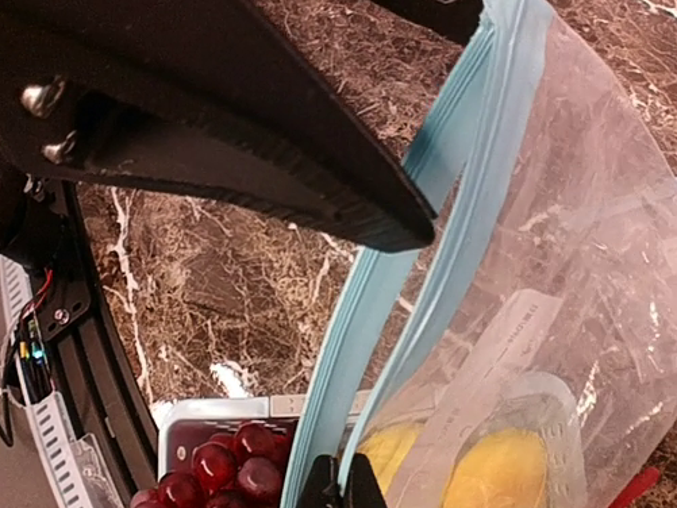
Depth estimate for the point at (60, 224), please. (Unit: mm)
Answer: 391 mm or so.
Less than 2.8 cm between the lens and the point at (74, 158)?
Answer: No
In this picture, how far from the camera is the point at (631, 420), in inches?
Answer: Its depth is about 9.0 in.
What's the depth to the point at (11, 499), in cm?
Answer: That's 31.4 cm.
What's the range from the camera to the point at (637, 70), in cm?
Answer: Maybe 33.1 cm.
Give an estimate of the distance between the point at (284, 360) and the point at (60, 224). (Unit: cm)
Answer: Best guess: 26.3 cm.
